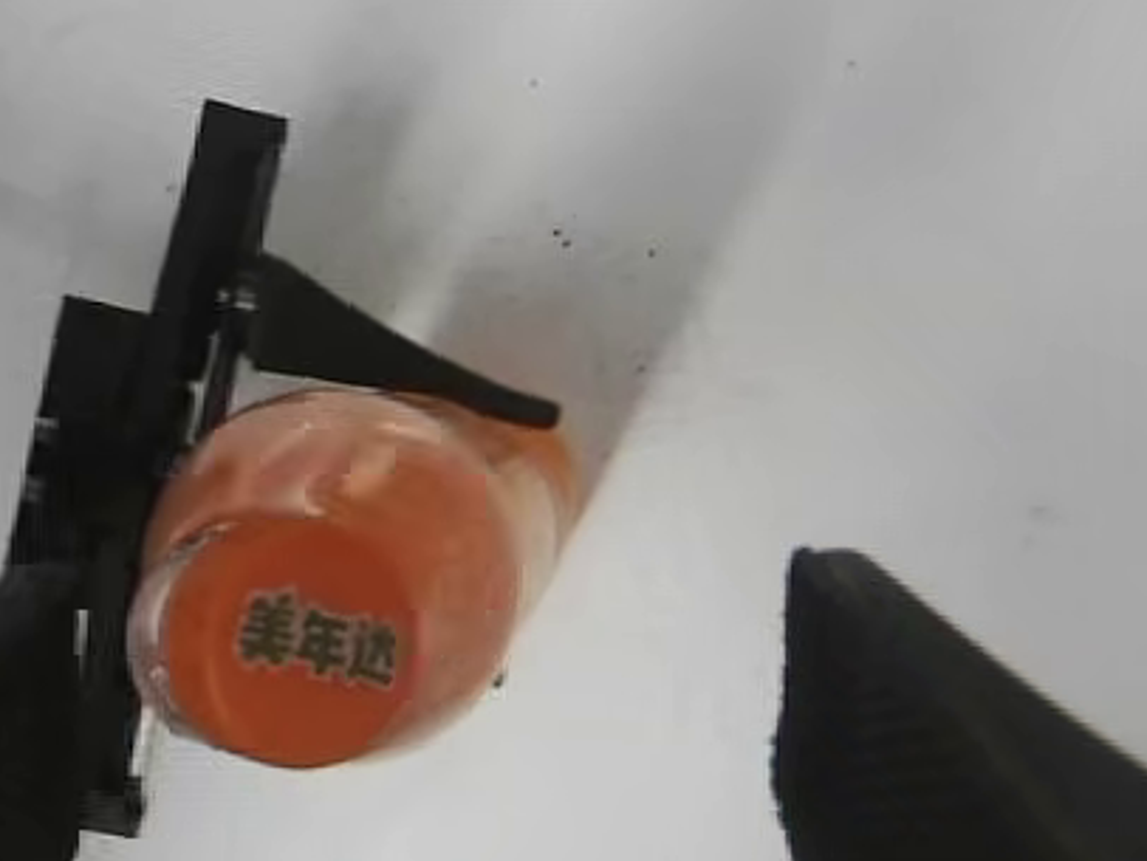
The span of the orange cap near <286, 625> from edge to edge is 3 centimetres.
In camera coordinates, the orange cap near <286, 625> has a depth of 16 centimetres.
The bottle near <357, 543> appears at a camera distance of 17 centimetres.
